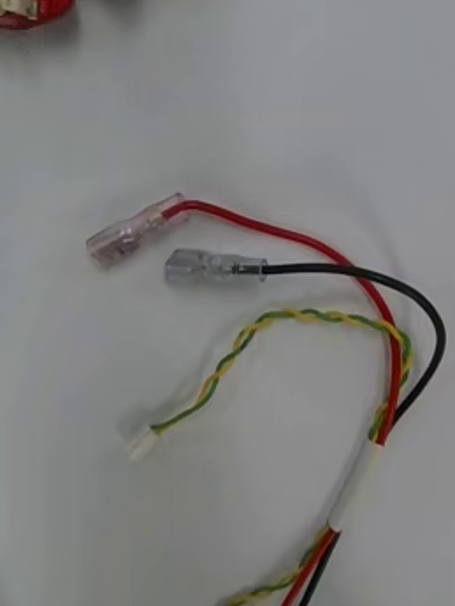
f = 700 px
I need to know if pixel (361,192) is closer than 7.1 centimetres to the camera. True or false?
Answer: False
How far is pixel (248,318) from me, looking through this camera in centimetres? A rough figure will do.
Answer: 15
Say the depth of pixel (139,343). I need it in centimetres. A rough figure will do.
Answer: 16
